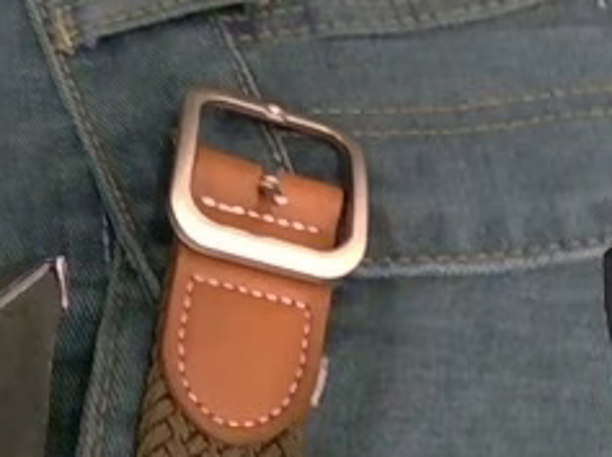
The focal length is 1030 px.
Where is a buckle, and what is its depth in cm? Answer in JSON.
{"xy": [202, 233], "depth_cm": 16.7}
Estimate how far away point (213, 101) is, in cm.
19.0
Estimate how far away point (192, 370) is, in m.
0.162
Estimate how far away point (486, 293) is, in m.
0.195
